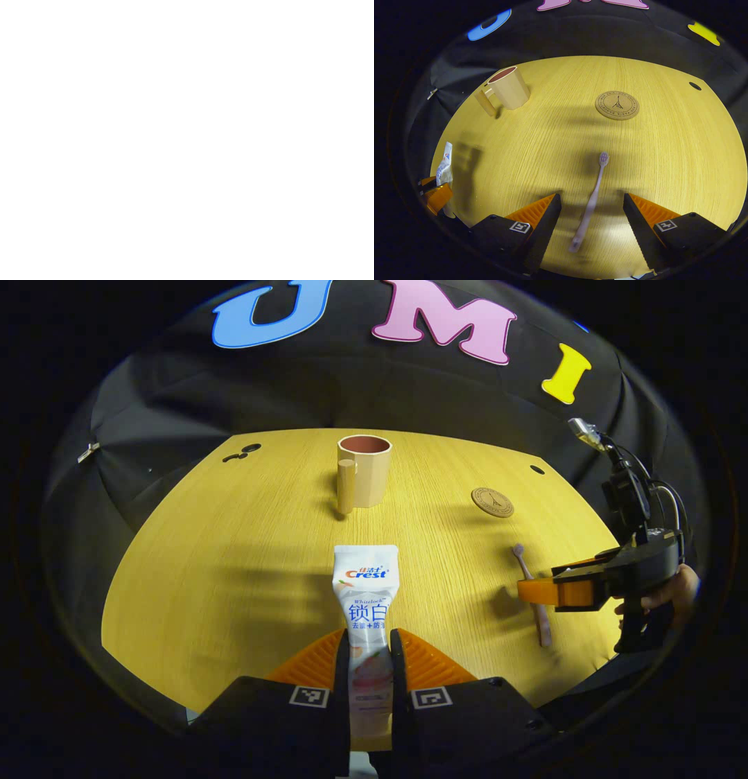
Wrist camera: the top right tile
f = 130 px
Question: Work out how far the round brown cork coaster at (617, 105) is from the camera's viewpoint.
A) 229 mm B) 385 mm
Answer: A)

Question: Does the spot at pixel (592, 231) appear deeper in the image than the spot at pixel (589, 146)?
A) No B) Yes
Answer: A)

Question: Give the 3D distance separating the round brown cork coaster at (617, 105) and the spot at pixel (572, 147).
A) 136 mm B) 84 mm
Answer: A)

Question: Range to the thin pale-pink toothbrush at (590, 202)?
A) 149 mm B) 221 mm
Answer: A)

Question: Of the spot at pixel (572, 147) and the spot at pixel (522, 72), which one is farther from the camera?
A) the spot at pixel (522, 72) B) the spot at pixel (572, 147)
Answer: A)

